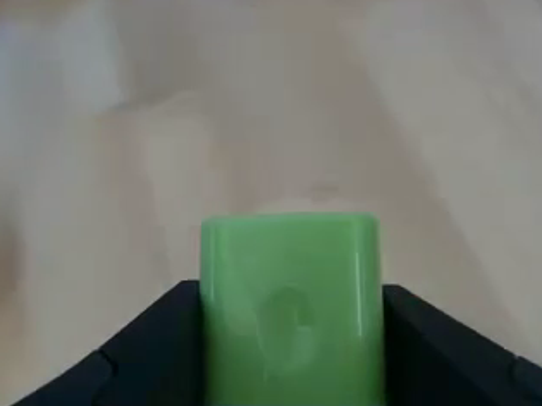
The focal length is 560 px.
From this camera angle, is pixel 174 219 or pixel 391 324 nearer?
pixel 391 324

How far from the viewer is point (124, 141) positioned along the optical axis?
1.125 feet

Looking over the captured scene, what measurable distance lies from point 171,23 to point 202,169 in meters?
0.119

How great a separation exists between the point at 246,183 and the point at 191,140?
48 millimetres

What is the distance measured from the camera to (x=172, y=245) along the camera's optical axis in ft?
0.996

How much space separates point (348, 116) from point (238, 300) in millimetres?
228

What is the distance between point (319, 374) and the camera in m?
0.088

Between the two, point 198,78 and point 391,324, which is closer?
point 391,324

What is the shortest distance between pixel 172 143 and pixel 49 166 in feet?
0.290

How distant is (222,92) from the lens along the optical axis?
1.106ft

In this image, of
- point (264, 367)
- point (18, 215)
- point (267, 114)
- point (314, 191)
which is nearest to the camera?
point (264, 367)

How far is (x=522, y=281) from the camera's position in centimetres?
24.8

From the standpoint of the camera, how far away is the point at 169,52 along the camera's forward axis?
1.192ft

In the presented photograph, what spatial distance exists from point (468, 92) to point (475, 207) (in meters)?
0.064

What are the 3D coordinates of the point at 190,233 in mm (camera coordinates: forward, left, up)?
(303, 45, -17)

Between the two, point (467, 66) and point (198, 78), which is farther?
point (198, 78)

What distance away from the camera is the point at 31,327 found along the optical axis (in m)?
0.307

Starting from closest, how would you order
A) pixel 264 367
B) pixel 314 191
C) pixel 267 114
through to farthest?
pixel 264 367
pixel 314 191
pixel 267 114

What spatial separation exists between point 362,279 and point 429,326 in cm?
1.3

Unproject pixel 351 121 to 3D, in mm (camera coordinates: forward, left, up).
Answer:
(304, -43, 44)

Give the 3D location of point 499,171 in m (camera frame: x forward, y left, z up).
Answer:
(0.271, -0.108, 0.015)

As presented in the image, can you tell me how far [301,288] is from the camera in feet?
0.300

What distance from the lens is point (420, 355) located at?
0.082 m
